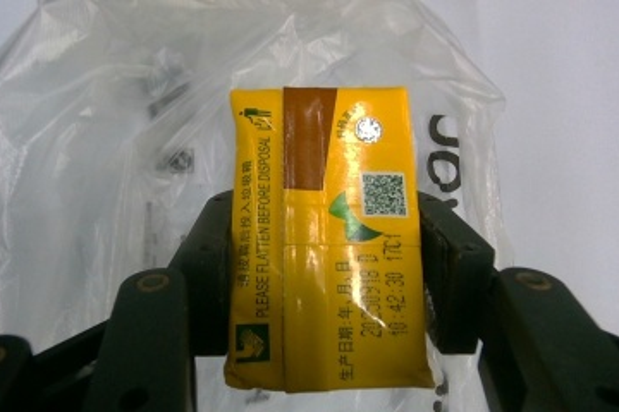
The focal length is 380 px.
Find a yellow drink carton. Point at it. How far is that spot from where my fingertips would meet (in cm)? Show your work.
Where the fingertips would meet: pixel (329, 227), depth ≈ 11.2 cm
Yellow drink carton: pixel (324, 232), depth ≈ 8.1 cm
Ahead = object depth - fingertip depth = 8.1 - 11.2 = -3.1 cm
Right of the fingertips ≈ -0.4 cm
Down from the fingertips ≈ -0.1 cm
Straight-line distance = √(ahead² + right² + down²) = √((-3.1)² + (-0.4)² + (-0.1)²) = 3.1 cm
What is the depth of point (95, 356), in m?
0.064
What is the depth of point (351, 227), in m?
0.082
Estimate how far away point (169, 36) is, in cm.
17.3
